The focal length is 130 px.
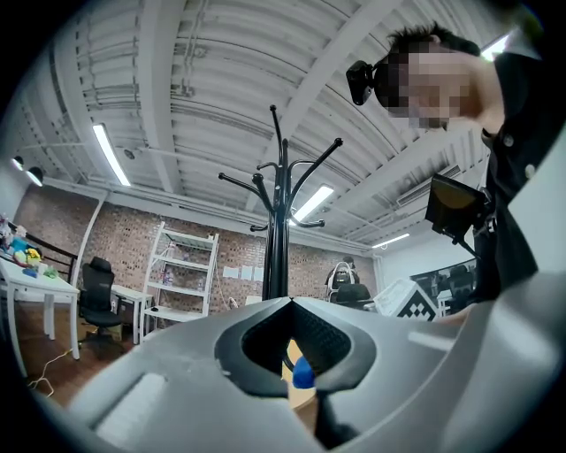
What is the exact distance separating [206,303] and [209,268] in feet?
1.789

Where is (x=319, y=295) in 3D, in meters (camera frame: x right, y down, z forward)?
(0.821, 1.742, 3.345)

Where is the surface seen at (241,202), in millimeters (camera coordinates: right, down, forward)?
(-1084, -671, 2923)

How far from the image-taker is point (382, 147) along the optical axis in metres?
1.558

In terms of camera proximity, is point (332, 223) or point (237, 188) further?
point (332, 223)

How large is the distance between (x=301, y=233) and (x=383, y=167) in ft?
7.458

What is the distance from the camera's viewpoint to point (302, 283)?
10.667ft

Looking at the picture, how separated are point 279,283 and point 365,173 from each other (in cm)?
253.1

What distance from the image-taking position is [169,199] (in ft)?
6.938

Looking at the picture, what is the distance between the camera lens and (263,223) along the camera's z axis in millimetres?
2958

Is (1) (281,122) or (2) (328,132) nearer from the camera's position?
(1) (281,122)

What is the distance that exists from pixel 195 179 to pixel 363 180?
3206 mm

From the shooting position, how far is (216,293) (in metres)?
2.288

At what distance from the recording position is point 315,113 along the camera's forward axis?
4.184 feet

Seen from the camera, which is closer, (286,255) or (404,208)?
(286,255)

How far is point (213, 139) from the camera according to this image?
1.533 metres

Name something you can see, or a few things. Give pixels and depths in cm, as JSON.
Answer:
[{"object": "pole", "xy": [279, 249], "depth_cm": 29.4}]

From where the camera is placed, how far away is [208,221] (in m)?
2.668
